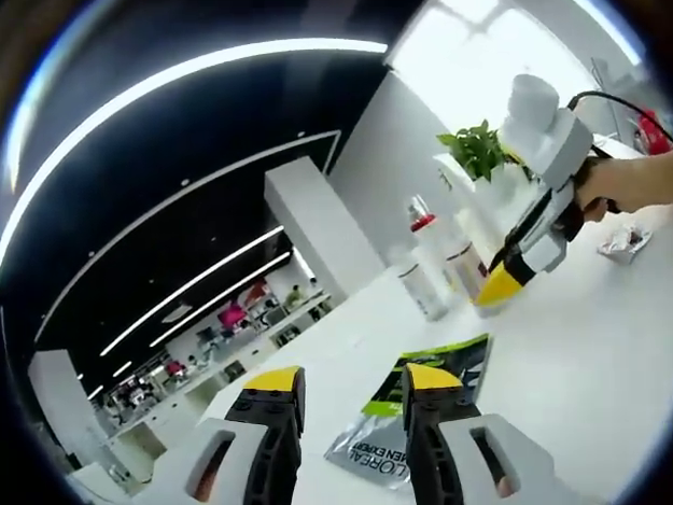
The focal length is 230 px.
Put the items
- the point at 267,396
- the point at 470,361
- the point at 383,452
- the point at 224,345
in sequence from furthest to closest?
the point at 224,345 > the point at 470,361 > the point at 383,452 > the point at 267,396

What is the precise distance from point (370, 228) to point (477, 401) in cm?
381.5

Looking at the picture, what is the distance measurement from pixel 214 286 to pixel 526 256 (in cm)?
544.7

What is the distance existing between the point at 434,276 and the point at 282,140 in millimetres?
2728

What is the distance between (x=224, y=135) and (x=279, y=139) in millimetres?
758

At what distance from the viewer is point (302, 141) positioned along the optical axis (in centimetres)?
273.3

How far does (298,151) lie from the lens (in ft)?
9.70

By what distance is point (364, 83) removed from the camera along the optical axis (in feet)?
7.51

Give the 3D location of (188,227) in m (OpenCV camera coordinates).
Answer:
(-2.172, -0.388, 2.838)

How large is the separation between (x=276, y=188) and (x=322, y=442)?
295.2cm

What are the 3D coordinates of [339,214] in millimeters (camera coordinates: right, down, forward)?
(41, -494, 2968)

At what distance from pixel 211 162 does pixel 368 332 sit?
2.58m

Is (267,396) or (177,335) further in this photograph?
(177,335)

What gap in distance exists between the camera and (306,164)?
3056 millimetres

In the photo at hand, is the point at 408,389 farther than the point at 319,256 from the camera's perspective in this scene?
No

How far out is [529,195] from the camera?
0.49 m

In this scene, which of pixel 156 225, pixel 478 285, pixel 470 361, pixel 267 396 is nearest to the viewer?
pixel 267 396

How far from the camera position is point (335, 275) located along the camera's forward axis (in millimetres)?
2719

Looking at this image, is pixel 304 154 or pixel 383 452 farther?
pixel 304 154

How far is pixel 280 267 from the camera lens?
505.0 cm

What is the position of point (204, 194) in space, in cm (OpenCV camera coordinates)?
(-171.2, -76.5, 252.4)

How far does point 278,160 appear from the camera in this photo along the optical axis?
289.8cm

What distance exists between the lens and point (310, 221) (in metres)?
2.83
